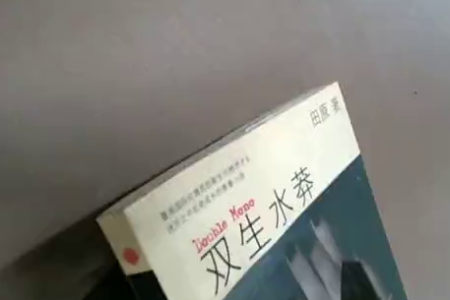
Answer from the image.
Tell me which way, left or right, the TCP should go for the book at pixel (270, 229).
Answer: right
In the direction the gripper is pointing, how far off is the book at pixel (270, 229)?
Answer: 0.015 m
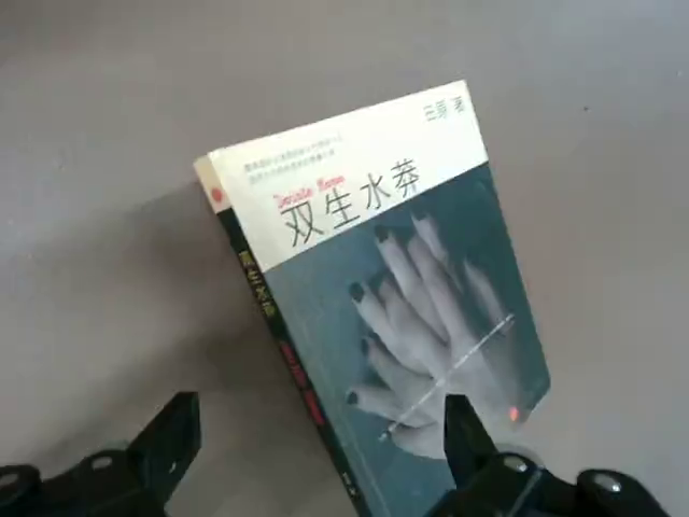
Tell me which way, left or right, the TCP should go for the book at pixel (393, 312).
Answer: right
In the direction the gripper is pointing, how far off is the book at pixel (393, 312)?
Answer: 0.053 m
